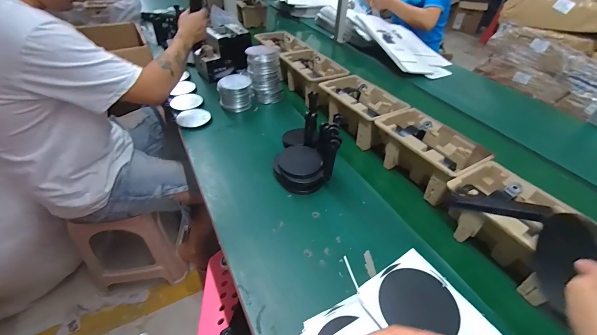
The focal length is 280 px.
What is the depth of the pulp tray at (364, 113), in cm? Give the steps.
Edges: (318, 84), (379, 138)
Real size ≈ 23.1 cm
Size in pixels = √((379 - 318)² + (138 - 84)²) = 81 px
Depth = focal length · real size / size in pixels = 280 · 23.1 / 81 = 79.9 cm
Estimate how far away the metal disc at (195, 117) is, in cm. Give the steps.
Edges: (175, 121), (211, 115)
Real size ≈ 10.6 cm
Size in pixels = √((211 - 175)² + (121 - 115)²) = 36 px
Depth = focal length · real size / size in pixels = 280 · 10.6 / 36 = 82.4 cm
